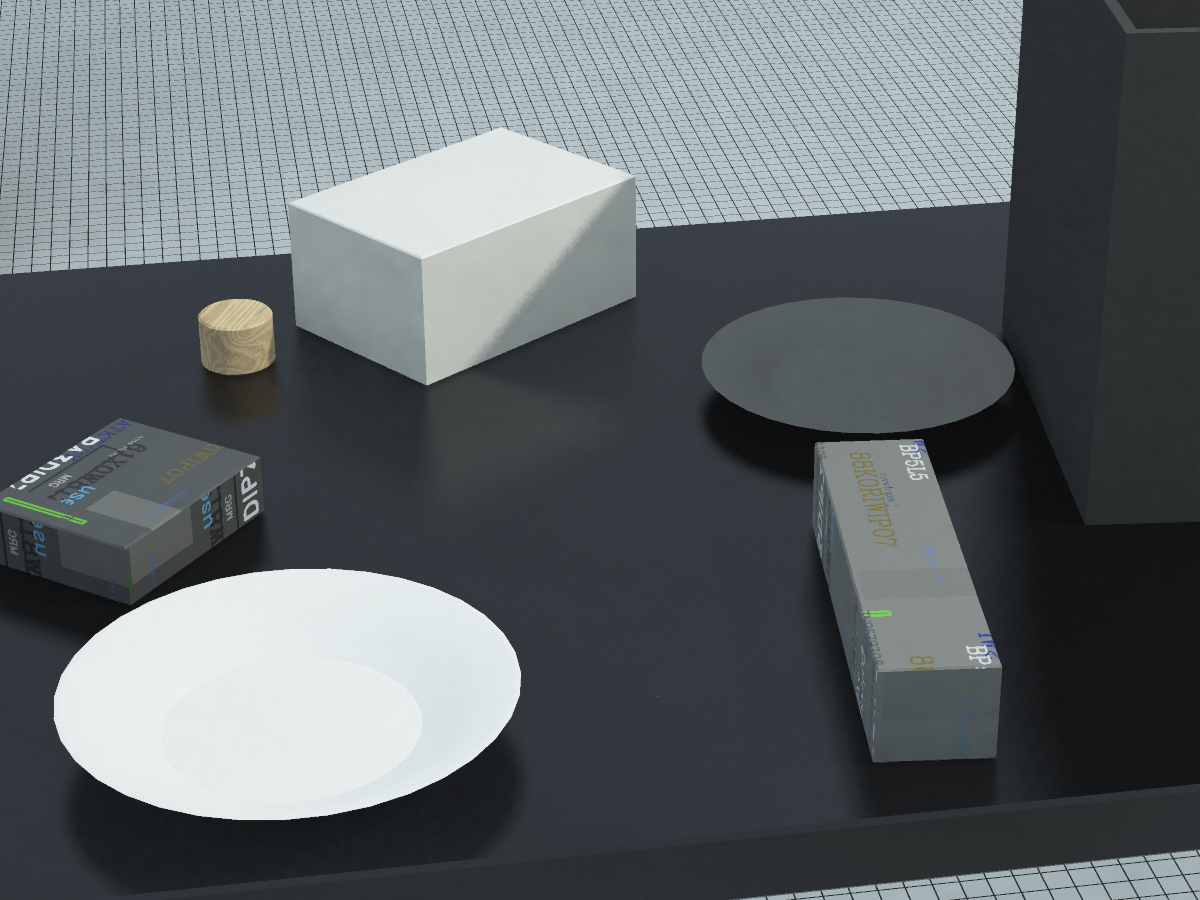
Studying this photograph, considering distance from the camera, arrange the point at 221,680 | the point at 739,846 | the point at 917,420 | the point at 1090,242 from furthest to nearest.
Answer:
the point at 917,420 > the point at 1090,242 > the point at 221,680 > the point at 739,846

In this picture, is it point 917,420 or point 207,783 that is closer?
point 207,783

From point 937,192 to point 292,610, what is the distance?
240.3 cm

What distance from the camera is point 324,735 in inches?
40.29

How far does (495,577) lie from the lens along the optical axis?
1.13 m

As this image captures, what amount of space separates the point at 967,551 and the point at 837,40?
9.289 feet

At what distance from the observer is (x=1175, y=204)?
1.10 m

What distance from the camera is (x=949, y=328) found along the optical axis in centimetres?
131.6

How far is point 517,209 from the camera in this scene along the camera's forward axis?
1314 millimetres

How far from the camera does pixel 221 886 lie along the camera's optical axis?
0.95 m

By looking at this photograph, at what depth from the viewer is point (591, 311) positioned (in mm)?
1361

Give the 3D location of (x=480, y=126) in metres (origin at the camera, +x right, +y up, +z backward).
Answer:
(-0.158, 0.428, -3.612)

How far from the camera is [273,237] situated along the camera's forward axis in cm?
328.7

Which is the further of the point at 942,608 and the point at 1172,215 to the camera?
the point at 1172,215

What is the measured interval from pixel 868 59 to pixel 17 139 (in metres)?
1.18

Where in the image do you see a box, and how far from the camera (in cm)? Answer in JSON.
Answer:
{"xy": [463, 253], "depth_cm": 128.2}

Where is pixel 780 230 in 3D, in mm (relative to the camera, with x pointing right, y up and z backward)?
(96, 117, -1457)

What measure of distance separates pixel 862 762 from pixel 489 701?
0.14 metres
